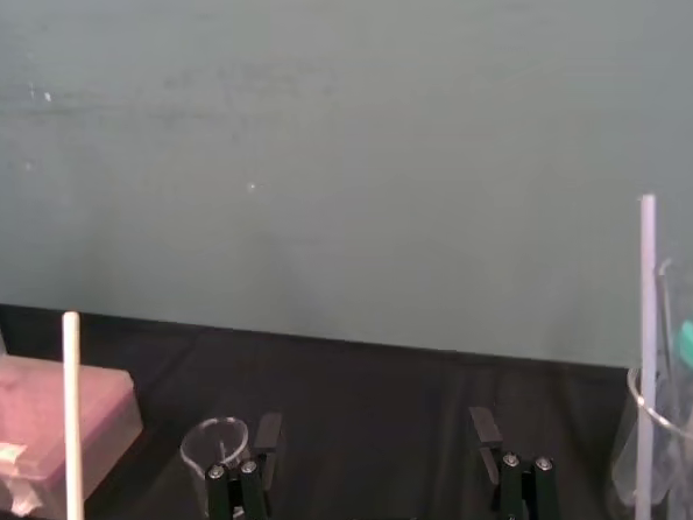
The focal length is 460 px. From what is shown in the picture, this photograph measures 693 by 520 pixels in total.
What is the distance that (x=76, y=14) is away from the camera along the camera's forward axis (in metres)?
0.642

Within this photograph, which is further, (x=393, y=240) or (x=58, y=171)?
(x=58, y=171)

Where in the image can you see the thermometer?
(73, 424)

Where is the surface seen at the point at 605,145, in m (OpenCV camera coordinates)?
(0.318, -0.141, 0.560)

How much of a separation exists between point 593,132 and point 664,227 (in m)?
0.160

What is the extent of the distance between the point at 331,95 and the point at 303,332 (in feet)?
1.305

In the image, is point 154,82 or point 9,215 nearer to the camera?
point 154,82

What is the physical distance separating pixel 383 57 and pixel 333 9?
84 mm

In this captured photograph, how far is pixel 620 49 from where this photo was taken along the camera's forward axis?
0.516 metres

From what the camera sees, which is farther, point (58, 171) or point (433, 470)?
point (58, 171)

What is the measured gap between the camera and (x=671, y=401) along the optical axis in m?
0.234

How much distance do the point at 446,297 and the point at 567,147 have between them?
26.8 cm

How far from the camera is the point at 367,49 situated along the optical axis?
0.576m

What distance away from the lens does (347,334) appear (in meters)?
0.778

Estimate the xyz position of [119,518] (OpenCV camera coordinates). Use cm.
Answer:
(-14.3, 16.3, 28.6)

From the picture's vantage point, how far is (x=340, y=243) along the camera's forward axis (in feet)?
2.308

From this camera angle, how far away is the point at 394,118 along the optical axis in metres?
0.604

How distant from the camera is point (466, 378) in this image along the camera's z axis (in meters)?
0.386
